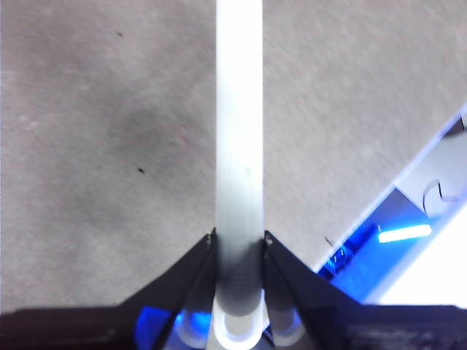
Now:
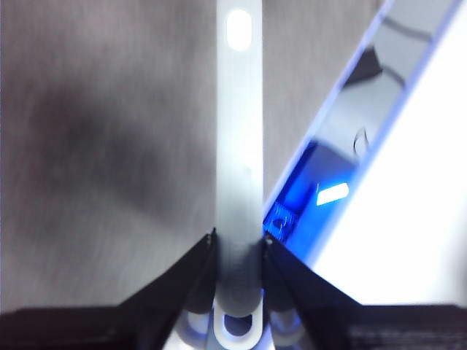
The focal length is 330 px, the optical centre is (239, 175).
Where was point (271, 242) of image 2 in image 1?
on the gripper
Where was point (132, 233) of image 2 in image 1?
hidden
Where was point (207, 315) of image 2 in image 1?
moved
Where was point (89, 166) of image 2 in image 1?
hidden
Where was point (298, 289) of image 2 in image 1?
on the gripper
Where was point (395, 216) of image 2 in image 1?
out of view
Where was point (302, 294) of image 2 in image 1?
on the gripper
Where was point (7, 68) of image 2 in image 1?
[183, 59]
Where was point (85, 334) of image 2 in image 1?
on the gripper
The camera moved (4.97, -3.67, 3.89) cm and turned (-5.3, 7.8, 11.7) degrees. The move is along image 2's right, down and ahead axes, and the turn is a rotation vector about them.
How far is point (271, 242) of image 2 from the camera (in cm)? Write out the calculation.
In image 1: it moves with the camera, so can't triangulate
Estimated depth ≈ 11.8 cm
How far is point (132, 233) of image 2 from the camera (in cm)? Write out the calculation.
In image 1: hidden, so can't triangulate
Estimated depth ≈ 22.2 cm
